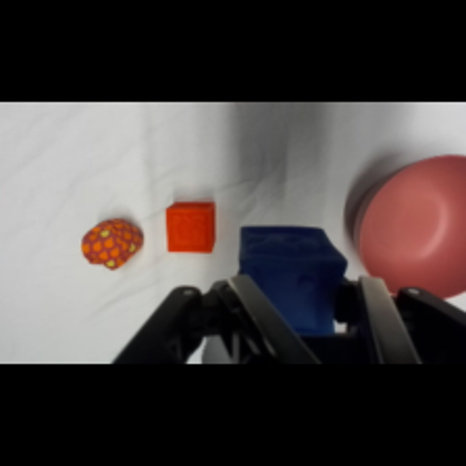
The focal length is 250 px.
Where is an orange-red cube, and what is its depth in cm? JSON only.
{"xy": [192, 225], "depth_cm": 31.0}
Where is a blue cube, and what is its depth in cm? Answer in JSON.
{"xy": [294, 279], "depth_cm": 12.6}
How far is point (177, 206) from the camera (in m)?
0.321
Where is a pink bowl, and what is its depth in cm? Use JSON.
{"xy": [417, 221], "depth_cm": 34.7}
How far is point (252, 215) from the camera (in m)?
0.354
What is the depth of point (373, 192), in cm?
29.9
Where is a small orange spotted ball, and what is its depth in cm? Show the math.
Position in the image: (113, 244)
Endpoints: (91, 263), (130, 223)
Size in pixels = sqrt((130 - 91)**2 + (263 - 223)**2) = 56 px
Physical size ~ 6.9 cm
Depth = focal length * physical size / size in pixels = 250 * 6.9 / 56 = 30.8 cm
